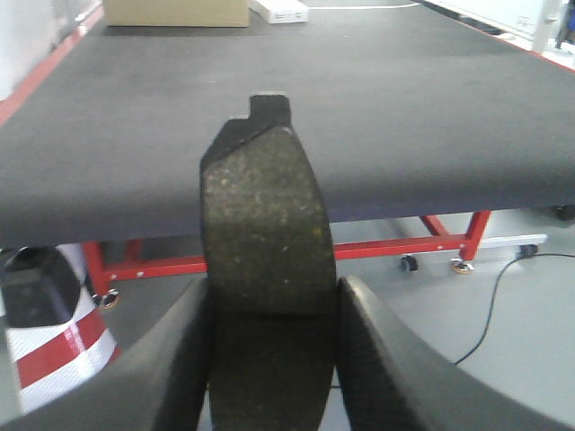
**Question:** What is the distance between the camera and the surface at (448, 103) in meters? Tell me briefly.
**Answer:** Estimated at 0.896m.

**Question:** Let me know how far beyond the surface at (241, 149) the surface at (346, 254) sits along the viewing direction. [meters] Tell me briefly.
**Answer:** That's about 1.439m.

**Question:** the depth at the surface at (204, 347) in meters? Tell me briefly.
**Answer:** Roughly 0.102m.

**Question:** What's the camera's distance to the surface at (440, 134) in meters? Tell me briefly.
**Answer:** About 0.773m.

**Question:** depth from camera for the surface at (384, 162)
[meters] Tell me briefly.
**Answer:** Its depth is about 0.689m.

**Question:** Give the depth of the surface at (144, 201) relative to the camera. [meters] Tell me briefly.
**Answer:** Approximately 0.611m.

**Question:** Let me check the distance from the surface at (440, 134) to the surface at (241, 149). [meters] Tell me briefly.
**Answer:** Somewhere around 0.732m.

